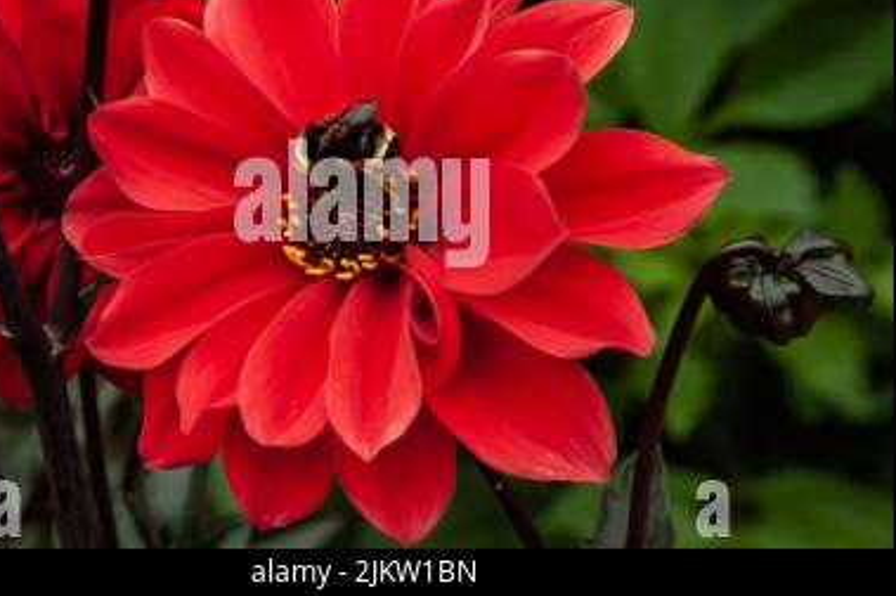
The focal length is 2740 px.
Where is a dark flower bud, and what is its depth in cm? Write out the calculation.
Pixel: (788, 287)
Edges: (712, 299), (861, 275)
Span in pixels = √((861 − 712)² + (299 − 275)²) = 151 px
Physical span ≈ 2.3 cm
Depth = focal length × physical span / span in pixels = 2740 × 2.3 / 151 = 41.7 cm
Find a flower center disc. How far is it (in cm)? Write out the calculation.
Pixel: (360, 218)
Edges: (341, 280), (360, 105)
Span in pixels = √((360 − 341)² + (280 − 105)²) = 176 px
Physical span ≈ 2.7 cm
Depth = focal length × physical span / span in pixels = 2740 × 2.7 / 176 = 42.0 cm
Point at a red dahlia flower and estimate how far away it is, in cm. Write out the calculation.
Pixel: (412, 311)
Edges: (143, 438), (630, 22)
Span in pixels = √((630 − 143)² + (438 − 22)²) = 640 px
Physical span ≈ 9.8 cm
Depth = focal length × physical span / span in pixels = 2740 × 9.8 / 640 = 42.0 cm
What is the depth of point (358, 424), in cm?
40.8
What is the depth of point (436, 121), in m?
0.426
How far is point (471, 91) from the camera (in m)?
0.419
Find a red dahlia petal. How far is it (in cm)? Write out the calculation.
Pixel: (185, 299)
Edges: (91, 348), (275, 249)
Span in pixels = √((275 − 91)² + (348 − 249)²) = 209 px
Physical span ≈ 3.2 cm
Depth = focal length × physical span / span in pixels = 2740 × 3.2 / 209 = 42.0 cm
